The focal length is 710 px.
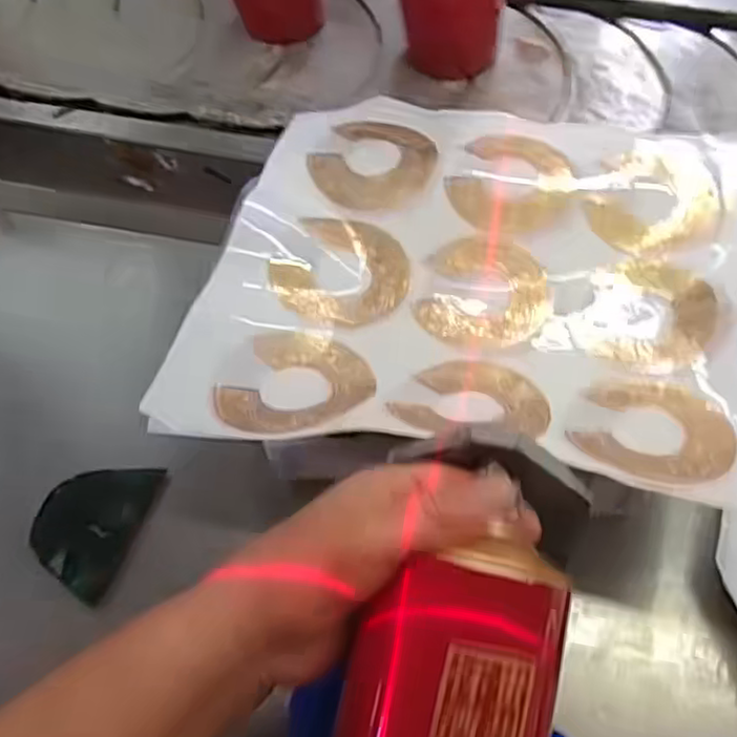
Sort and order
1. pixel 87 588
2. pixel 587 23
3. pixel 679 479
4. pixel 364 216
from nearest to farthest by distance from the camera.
pixel 679 479
pixel 87 588
pixel 364 216
pixel 587 23

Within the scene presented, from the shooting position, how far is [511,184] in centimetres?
46.9

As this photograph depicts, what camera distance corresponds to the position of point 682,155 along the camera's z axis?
0.462 meters

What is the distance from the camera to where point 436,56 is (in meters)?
0.552

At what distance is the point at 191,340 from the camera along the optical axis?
1.352 ft

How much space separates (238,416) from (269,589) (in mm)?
138

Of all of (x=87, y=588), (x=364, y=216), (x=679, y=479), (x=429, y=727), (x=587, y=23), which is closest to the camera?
(x=429, y=727)

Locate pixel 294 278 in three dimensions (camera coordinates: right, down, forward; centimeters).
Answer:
(-4.3, -5.2, 44.5)

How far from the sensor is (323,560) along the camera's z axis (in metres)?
0.257

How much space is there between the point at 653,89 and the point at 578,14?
94mm

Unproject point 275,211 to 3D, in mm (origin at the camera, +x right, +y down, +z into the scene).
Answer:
(-56, -96, 466)

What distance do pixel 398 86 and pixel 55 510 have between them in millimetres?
388

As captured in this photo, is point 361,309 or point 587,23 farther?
point 587,23

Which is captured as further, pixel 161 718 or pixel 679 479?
pixel 679 479

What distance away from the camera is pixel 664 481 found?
31.3 centimetres

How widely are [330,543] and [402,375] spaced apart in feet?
0.520

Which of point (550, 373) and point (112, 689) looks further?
point (550, 373)

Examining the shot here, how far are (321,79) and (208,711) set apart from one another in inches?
19.36

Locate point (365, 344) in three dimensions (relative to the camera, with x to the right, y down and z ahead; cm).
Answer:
(0.0, -1.2, 41.8)

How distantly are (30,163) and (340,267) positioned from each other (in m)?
0.300

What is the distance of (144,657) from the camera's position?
9.75 inches

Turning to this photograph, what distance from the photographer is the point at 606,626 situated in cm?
36.7

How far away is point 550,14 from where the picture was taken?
58.9 cm
